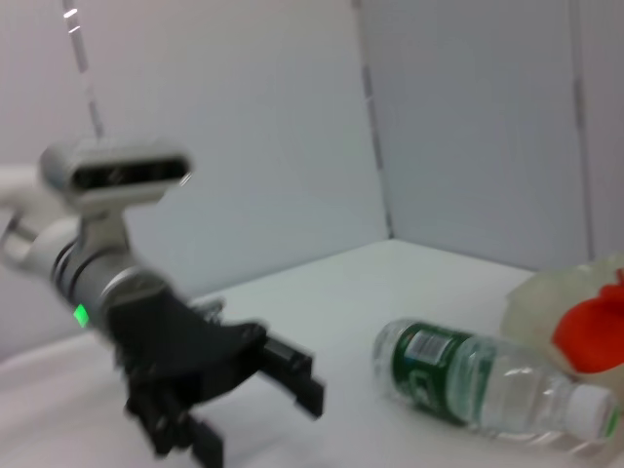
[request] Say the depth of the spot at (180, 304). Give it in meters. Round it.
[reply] 0.39
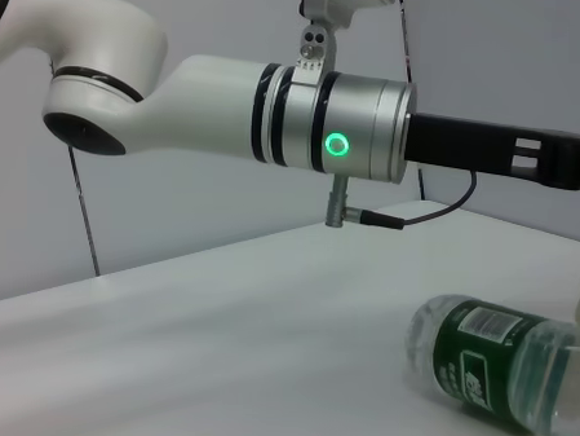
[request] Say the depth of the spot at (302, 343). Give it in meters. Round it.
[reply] 0.59
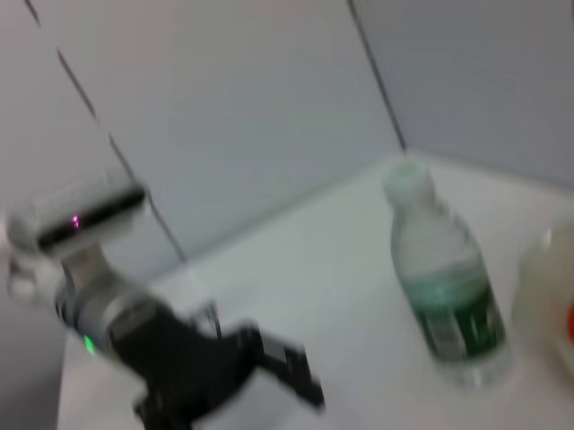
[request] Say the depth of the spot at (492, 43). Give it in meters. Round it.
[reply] 0.57
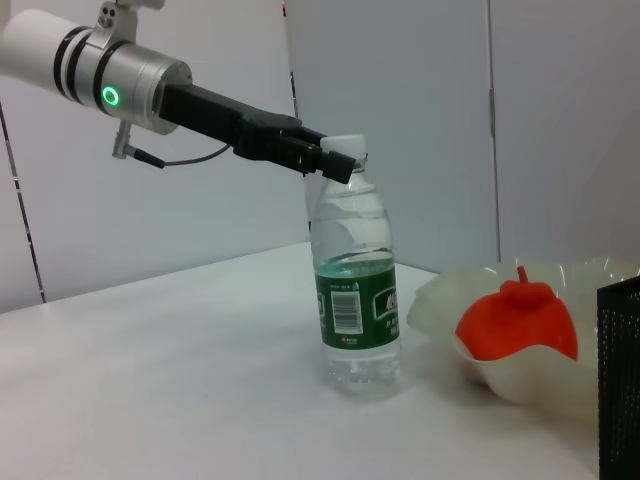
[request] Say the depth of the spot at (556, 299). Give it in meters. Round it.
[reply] 0.44
